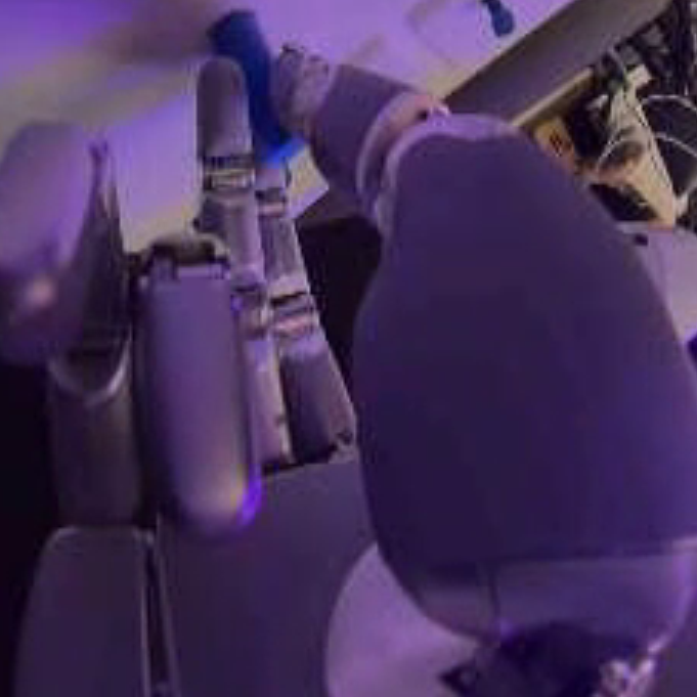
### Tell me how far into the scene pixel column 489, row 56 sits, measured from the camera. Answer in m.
0.285

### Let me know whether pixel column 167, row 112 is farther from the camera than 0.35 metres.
No.

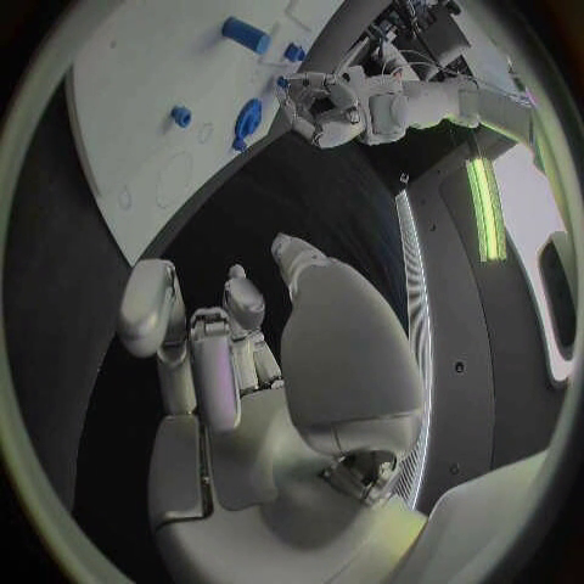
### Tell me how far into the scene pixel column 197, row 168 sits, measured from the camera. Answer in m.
0.196

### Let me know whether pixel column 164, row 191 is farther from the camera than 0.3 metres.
No.

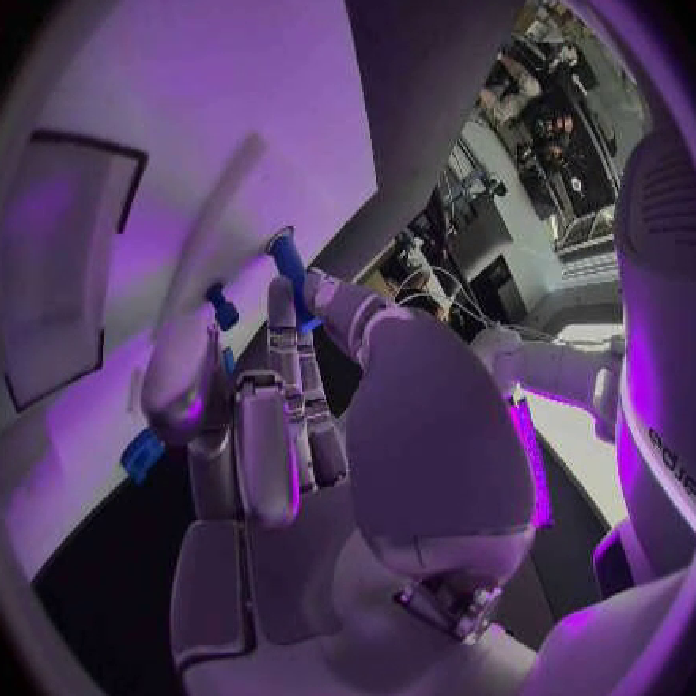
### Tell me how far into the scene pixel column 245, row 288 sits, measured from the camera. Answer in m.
0.149

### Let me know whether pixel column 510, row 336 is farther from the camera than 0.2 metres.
Yes.

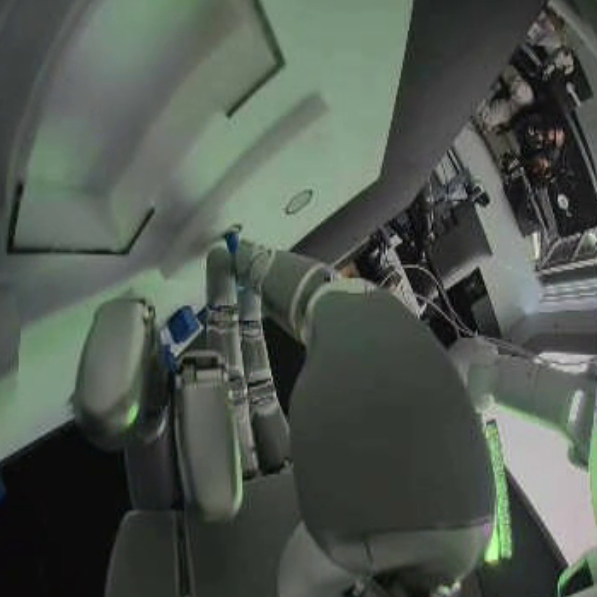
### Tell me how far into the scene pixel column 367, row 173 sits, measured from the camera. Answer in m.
0.204

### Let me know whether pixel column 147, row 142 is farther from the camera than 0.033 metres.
Yes.

